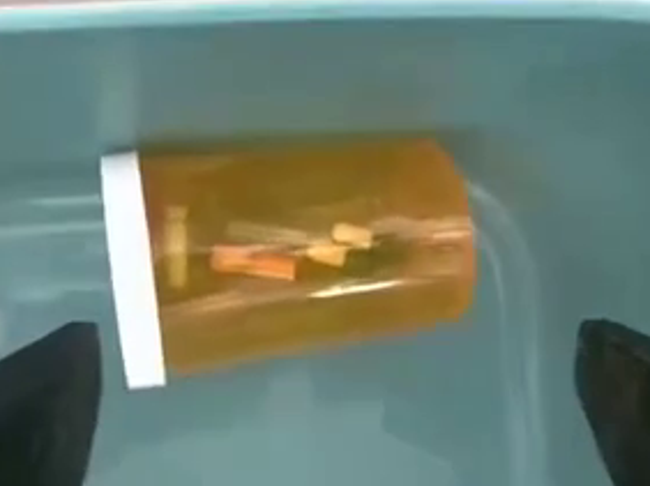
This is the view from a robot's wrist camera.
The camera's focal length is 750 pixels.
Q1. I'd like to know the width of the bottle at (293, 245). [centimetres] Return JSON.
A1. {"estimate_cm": 4.0}

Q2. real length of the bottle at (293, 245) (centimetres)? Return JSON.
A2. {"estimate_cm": 7.0}

